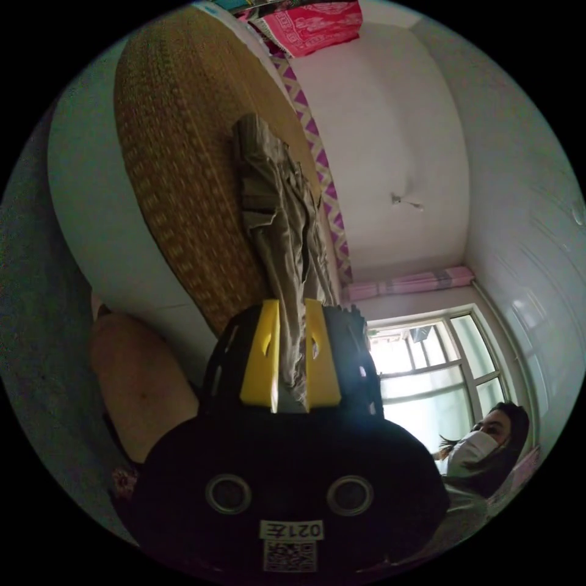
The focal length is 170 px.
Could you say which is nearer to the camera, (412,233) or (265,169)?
(265,169)

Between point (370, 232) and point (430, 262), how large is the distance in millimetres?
1357

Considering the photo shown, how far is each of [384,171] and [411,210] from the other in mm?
729

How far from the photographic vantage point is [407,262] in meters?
2.688

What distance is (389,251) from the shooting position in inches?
103.42

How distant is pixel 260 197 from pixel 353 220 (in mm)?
2430

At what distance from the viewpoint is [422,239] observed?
7.686 ft

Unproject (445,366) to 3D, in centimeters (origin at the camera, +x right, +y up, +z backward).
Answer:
(212.1, -97.9, -179.2)

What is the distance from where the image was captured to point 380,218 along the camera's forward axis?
7.460 ft

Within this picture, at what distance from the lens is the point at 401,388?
193.9 centimetres

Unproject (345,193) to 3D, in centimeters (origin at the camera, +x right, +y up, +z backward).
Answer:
(67.2, 145.3, -211.0)

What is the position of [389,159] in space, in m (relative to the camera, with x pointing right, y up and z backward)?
(1.224, 1.824, -1.643)

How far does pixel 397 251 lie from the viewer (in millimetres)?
2592

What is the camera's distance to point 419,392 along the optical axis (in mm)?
1840

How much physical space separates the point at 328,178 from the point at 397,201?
105.0 centimetres

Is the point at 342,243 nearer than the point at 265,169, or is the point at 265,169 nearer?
the point at 265,169

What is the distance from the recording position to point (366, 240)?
257.2cm

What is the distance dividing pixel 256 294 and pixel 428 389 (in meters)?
2.724

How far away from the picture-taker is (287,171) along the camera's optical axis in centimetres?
45.7

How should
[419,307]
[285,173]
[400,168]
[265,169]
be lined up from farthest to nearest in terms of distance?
[419,307] > [400,168] > [285,173] > [265,169]

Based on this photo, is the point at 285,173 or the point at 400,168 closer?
the point at 285,173

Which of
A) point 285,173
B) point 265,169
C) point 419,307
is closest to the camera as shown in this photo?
point 265,169

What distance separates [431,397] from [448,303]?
158.0cm
